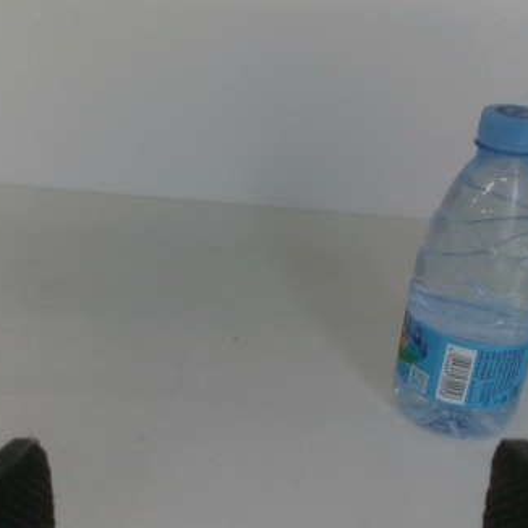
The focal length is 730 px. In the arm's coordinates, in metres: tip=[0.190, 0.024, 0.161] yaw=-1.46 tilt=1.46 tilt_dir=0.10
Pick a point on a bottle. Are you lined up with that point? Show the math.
Bottle: at (481, 282)
Spot straight below the gripper: below the picture
Gap right in the picture ~ 0.114 m
Gap up in the picture ~ 0.221 m
Picture right, in the arm's axes = (cos(yaw), sin(yaw)) = (cos(-1.46), sin(-1.46)) = (0.111, -0.994)
Picture up, in the arm's axes = (-sin(yaw), cos(yaw)) = (0.994, 0.111)
Move = gap right * picture right + gap up * picture up = 0.114 * (0.111, -0.994) + 0.221 * (0.994, 0.111) = (0.232, -0.089) m
New position = tip + move = (0.190, 0.024) + (0.232, -0.089) = (0.422, -0.065) m
Distance to move = sqrt(0.232**2 + (-0.089)**2) = 0.248 m
Lined up (within 0.02 m)? 0.248 >= 0.02, so no
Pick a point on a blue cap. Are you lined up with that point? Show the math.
Blue cap: at (517, 127)
Spot straight below the gripper: below the picture
Gap right in the picture ~ 0.114 m
Gap up in the picture ~ 0.223 m
Picture right, in the arm's axes = (cos(yaw), sin(yaw)) = (cos(-1.46), sin(-1.46)) = (0.111, -0.994)
Picture up, in the arm's axes = (-sin(yaw), cos(yaw)) = (0.994, 0.111)
Move = gap right * picture right + gap up * picture up = 0.114 * (0.111, -0.994) + 0.223 * (0.994, 0.111) = (0.234, -0.089) m
New position = tip + move = (0.190, 0.024) + (0.234, -0.089) = (0.424, -0.065) m
Distance to move = sqrt(0.234**2 + (-0.089)**2) = 0.250 m
Lined up (within 0.02 m)? 0.250 >= 0.02, so no
